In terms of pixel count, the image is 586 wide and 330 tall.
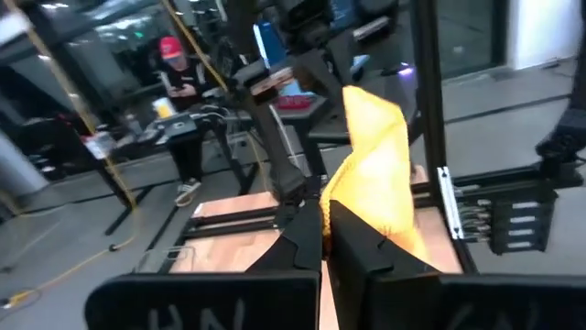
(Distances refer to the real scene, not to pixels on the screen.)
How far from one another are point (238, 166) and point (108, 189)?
7.283 feet

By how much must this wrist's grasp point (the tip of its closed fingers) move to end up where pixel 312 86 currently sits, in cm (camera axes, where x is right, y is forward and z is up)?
(0.9, 21.6, 10.9)

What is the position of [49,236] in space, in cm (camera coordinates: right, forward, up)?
(-278.1, 331.9, -77.7)

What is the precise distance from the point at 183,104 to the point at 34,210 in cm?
314.9

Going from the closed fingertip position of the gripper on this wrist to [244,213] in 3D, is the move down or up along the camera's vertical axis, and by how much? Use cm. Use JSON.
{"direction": "down", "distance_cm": 12.4}

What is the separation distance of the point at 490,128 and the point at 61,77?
440.5 cm

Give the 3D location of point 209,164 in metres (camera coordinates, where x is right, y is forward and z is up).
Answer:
(-1.054, 3.623, 0.045)

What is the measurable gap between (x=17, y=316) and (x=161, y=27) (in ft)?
9.866

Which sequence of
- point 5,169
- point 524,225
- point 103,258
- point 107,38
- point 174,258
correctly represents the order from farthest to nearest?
point 5,169
point 107,38
point 103,258
point 174,258
point 524,225

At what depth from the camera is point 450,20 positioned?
10.892 feet

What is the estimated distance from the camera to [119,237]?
2.857 meters

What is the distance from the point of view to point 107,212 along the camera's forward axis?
11.164 ft

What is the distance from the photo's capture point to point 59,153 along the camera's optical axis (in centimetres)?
251.4

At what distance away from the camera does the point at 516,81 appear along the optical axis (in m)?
3.078

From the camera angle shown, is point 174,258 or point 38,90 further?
point 38,90

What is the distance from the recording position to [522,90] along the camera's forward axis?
114.60 inches

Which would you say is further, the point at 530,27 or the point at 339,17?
the point at 530,27

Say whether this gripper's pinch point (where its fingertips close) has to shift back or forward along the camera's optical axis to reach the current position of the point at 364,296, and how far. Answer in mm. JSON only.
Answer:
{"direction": "back", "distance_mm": 45}

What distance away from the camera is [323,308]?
23.30 inches

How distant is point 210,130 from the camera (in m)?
2.403

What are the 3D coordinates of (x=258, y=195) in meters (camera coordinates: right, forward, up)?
(-0.127, 1.023, -0.094)

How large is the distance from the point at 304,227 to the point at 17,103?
171.18 inches

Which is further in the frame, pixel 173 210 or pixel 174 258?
pixel 173 210

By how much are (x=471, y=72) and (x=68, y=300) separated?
4.663m

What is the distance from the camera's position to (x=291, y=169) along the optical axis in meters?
0.710

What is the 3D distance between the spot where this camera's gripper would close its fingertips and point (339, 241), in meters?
0.027

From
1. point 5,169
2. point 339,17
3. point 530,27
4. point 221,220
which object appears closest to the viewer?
point 339,17
